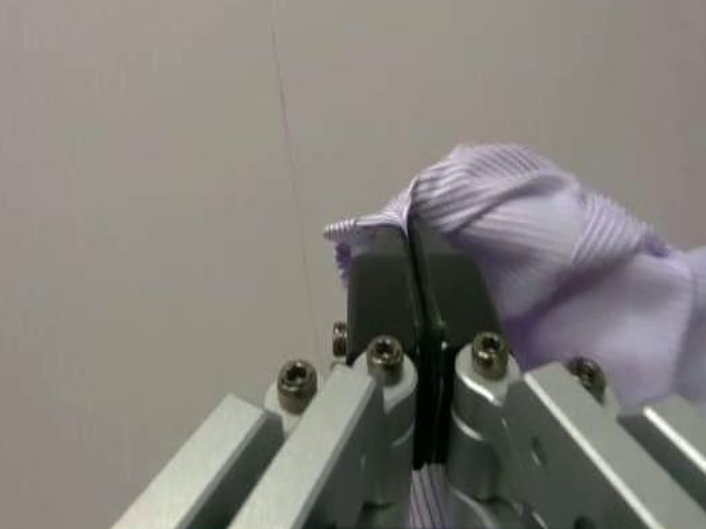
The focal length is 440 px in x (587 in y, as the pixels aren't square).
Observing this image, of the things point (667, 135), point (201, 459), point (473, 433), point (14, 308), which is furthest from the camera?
point (667, 135)

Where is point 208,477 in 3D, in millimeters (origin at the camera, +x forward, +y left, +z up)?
(67, 22, -24)

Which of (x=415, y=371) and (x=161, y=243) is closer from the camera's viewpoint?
(x=415, y=371)

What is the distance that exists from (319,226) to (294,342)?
101 millimetres

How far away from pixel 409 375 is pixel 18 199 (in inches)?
19.18

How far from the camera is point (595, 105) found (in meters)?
0.586

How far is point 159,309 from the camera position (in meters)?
0.461

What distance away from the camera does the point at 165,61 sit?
1.533ft

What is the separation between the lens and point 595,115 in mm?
585

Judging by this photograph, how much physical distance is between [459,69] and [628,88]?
0.847ft

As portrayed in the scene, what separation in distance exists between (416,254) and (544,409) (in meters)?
0.060

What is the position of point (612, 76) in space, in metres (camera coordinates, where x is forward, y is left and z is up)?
(0.592, -0.359, 0.196)

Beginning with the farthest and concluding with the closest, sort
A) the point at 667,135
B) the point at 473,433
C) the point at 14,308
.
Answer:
the point at 667,135 > the point at 14,308 > the point at 473,433

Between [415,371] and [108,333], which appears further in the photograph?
[108,333]

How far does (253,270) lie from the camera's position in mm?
483

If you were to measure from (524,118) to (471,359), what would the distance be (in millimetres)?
529

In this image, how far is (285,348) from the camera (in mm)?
489

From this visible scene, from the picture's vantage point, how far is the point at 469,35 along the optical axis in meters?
0.546

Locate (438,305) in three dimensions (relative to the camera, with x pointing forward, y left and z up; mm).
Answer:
(108, -21, -8)

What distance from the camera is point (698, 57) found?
2.050 feet

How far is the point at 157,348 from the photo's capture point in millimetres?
460
